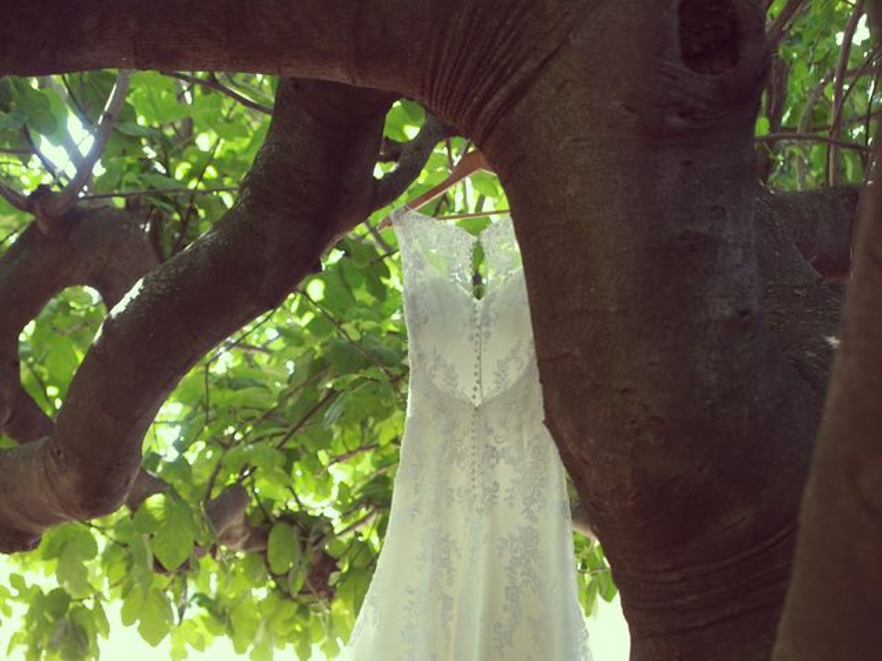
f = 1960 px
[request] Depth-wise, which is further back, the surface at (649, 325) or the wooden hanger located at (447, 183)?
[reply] the wooden hanger located at (447, 183)
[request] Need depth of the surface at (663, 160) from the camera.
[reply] approximately 301 cm
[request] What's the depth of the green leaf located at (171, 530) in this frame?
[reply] approximately 478 cm
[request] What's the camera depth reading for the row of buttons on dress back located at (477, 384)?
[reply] approximately 436 cm
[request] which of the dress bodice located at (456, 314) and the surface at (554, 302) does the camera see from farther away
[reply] the dress bodice located at (456, 314)
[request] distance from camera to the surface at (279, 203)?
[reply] approximately 388 cm
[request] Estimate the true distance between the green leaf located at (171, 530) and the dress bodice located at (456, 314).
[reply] approximately 94 cm
